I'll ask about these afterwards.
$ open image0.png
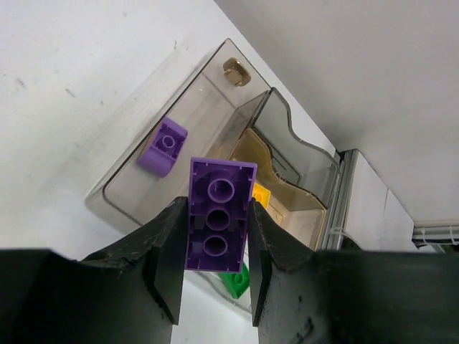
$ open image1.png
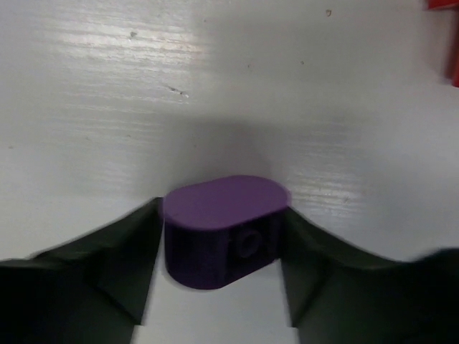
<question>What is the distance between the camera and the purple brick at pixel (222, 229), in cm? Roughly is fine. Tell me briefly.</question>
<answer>The depth is 11 centimeters.</answer>
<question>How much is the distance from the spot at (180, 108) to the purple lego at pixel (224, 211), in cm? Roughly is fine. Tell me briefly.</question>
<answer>About 6 centimeters apart.</answer>
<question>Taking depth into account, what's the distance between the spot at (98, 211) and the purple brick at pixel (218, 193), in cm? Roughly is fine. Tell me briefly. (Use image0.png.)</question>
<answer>16 centimeters</answer>
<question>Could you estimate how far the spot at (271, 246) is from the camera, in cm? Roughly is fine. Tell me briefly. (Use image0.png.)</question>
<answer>Its depth is about 8 centimeters.</answer>
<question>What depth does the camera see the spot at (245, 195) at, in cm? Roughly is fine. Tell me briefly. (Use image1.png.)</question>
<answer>13 centimeters.</answer>
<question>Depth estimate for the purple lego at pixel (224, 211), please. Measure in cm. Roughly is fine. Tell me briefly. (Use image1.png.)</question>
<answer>The purple lego at pixel (224, 211) sits about 12 centimeters away.</answer>
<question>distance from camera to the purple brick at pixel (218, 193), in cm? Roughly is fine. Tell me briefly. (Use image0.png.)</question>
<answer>Roughly 14 centimeters from the viewpoint.</answer>
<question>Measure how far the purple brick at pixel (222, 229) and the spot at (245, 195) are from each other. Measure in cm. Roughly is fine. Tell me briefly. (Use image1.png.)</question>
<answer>I'd say 3 centimeters.</answer>
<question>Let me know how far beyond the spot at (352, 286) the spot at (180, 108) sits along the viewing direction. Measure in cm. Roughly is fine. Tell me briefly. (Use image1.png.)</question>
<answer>9 centimeters more distance.</answer>
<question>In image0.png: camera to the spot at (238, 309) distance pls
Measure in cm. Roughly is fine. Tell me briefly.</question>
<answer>Roughly 33 centimeters.</answer>
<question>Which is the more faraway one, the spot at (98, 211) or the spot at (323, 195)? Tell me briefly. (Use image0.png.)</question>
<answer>I think the spot at (323, 195).</answer>
